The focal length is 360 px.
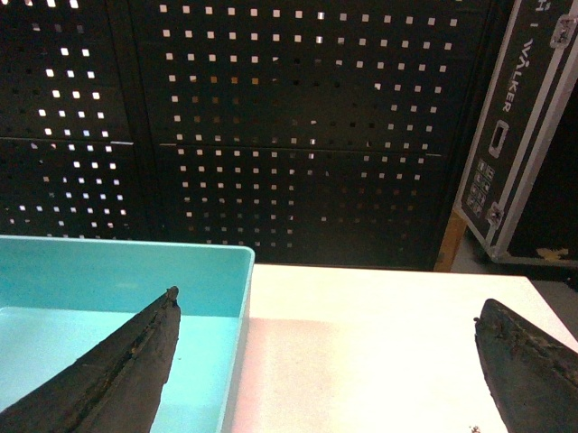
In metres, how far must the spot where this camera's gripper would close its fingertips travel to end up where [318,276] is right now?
0.424

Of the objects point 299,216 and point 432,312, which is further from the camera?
point 299,216

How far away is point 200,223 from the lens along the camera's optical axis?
2.698 feet

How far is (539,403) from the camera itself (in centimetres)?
7.7

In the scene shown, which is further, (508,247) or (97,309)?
(508,247)

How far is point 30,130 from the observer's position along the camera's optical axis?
71.3 centimetres

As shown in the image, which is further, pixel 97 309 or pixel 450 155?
pixel 450 155

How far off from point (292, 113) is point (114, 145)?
0.365 metres

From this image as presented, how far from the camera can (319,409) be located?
1.176 feet

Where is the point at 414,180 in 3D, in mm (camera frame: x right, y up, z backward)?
(253, 93, -775)

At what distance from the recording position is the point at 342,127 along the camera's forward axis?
2.337 feet

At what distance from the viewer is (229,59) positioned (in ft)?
2.108

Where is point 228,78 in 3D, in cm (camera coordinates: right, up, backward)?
(-12.4, 26.8, -66.0)

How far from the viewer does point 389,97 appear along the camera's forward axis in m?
0.684

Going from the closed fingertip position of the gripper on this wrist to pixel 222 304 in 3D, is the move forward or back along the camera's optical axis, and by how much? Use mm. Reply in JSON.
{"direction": "forward", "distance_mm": 326}

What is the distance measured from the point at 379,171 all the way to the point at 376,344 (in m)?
0.428

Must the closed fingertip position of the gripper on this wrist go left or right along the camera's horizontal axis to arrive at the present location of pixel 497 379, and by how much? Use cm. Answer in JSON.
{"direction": "right", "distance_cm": 4.1}

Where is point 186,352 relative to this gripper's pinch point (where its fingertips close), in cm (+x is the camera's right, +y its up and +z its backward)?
(-12.8, -11.7, -29.4)

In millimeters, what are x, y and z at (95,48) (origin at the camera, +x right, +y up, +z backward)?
(-352, 310, -633)

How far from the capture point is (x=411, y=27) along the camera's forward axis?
62.1 cm

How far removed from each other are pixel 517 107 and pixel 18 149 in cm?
162.5

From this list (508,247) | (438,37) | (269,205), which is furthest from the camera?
(508,247)

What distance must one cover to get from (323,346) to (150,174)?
1.768 ft

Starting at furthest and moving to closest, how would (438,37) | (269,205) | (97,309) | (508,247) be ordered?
(508,247) > (269,205) > (438,37) > (97,309)

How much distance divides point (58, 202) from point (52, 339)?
50.3 centimetres

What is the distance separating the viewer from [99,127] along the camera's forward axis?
709mm

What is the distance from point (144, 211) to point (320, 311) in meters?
0.519
